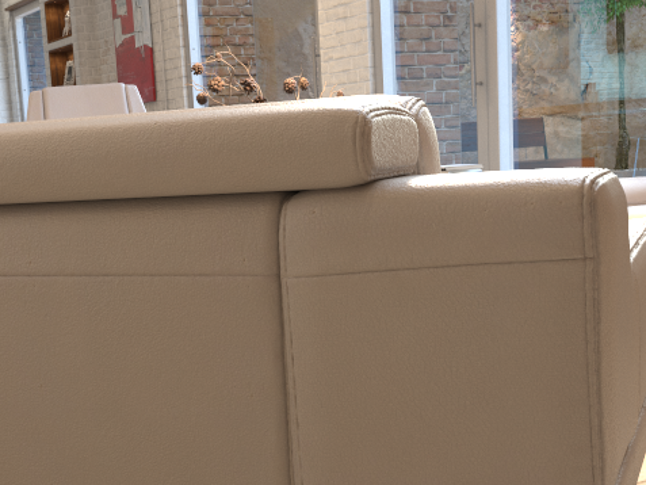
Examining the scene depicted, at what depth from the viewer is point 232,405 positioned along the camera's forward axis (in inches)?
55.8

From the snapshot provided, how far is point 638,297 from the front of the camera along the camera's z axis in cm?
157

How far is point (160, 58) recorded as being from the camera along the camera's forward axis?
943 centimetres

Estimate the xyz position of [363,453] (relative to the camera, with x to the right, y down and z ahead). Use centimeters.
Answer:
(5, 24, 135)

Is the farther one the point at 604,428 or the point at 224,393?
the point at 224,393

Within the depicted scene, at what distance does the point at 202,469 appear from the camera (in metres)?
1.44

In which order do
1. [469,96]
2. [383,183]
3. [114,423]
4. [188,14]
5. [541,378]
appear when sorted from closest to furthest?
[541,378] → [383,183] → [114,423] → [469,96] → [188,14]

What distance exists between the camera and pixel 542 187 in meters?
1.28

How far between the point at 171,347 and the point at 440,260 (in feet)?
1.17

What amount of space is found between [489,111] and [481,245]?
16.1ft

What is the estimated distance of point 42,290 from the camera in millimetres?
1484

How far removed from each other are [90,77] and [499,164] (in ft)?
17.9

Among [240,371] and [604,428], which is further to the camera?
[240,371]

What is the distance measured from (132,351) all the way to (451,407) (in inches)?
16.1

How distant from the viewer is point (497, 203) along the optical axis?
129 cm

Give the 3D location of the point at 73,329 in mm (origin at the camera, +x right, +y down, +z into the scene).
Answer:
(-315, 110, 1476)

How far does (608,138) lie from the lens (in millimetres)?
5501

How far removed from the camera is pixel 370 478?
135cm

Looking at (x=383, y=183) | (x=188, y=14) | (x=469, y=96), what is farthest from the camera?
(x=188, y=14)

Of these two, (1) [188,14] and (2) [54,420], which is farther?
(1) [188,14]

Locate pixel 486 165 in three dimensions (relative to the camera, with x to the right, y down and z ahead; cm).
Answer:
(83, -38, 616)

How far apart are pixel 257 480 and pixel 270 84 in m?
6.87

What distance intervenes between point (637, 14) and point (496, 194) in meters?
4.29
